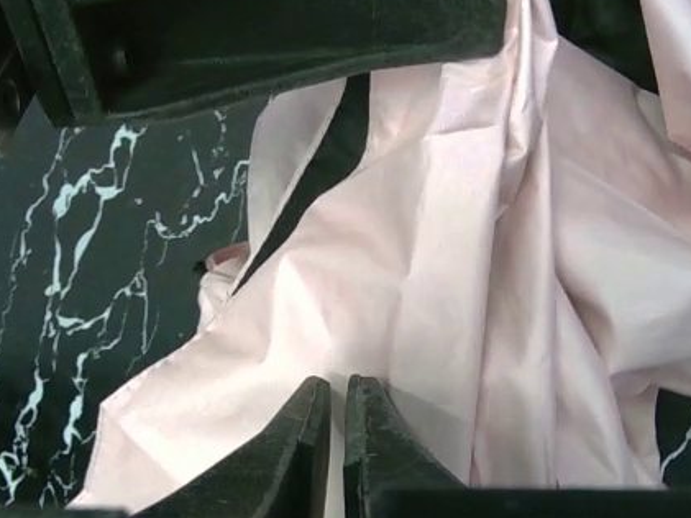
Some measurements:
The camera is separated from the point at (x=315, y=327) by 14 centimetres.
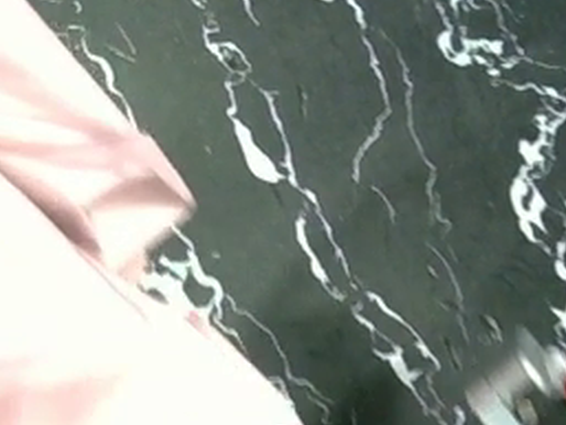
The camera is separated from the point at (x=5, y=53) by 29 centimetres.
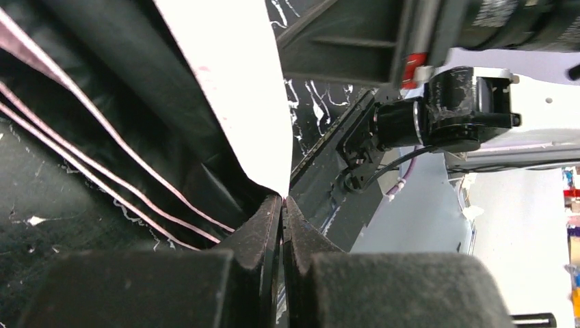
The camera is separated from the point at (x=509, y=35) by 17 centimetres.
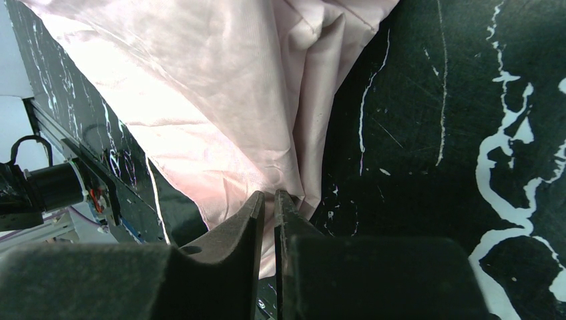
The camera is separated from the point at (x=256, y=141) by 11 centimetres.
